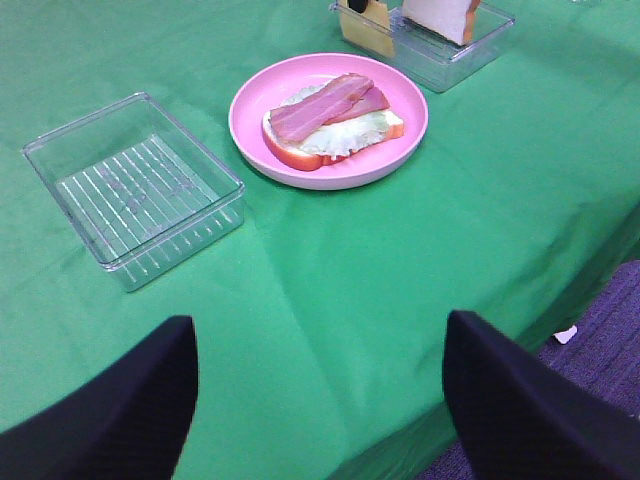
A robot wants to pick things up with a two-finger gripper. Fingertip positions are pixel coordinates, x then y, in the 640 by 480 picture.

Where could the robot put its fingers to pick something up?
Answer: [[182, 173], [220, 153]]

